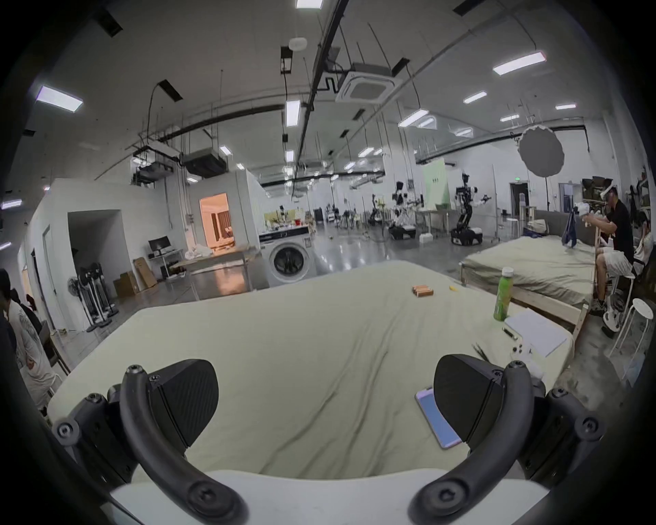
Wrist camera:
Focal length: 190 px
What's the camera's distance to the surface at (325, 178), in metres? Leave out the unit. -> 8.22
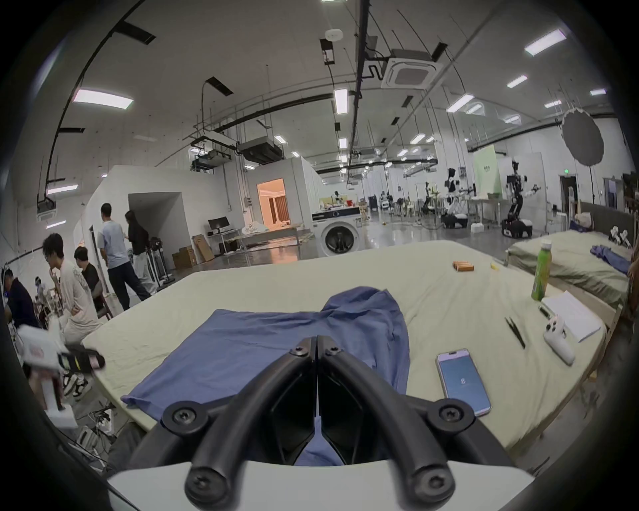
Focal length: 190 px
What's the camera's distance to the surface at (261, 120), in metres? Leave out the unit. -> 6.55
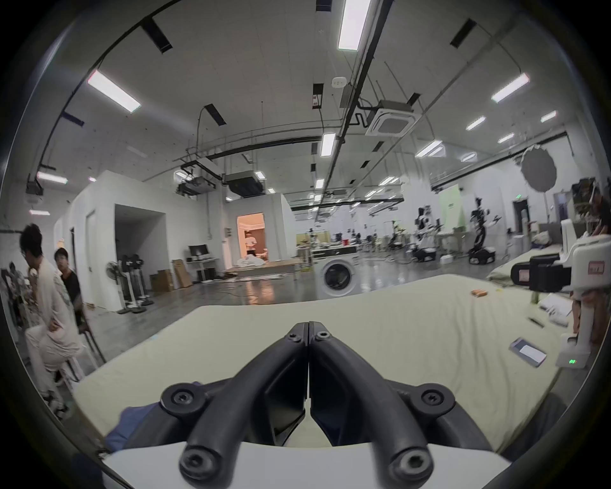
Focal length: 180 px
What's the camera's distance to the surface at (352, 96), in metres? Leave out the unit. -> 2.67
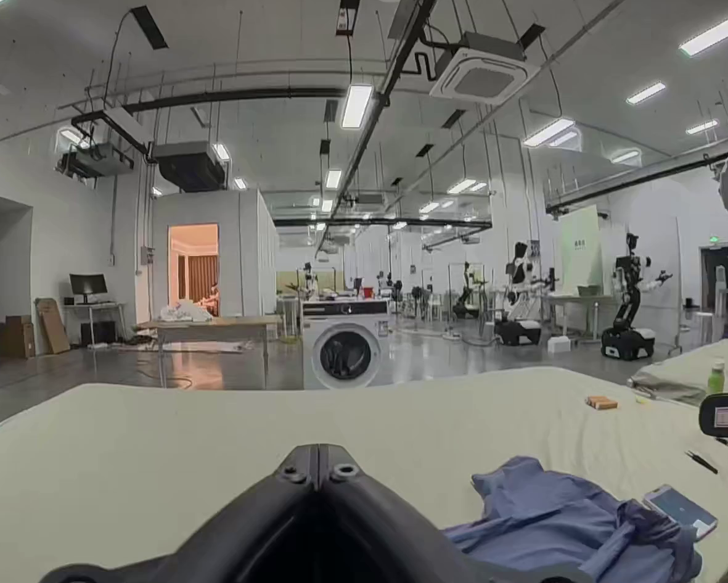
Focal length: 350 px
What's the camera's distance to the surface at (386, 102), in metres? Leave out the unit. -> 4.73
